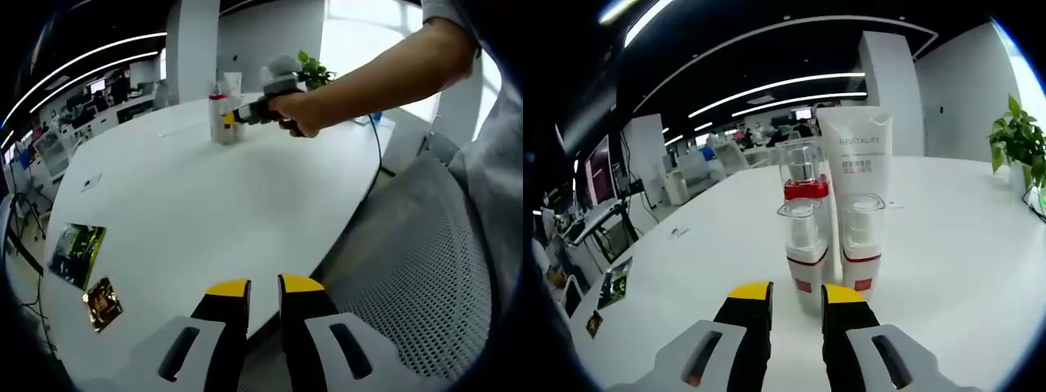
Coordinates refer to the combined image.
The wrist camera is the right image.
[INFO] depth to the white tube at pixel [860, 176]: 0.12 meters
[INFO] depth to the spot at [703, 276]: 0.23 meters
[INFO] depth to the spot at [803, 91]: 4.27 meters
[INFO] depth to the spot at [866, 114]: 0.11 meters
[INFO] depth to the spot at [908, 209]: 0.31 meters
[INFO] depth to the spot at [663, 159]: 2.80 meters
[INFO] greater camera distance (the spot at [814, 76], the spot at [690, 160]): The spot at [814, 76]
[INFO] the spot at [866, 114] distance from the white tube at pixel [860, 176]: 0.05 meters
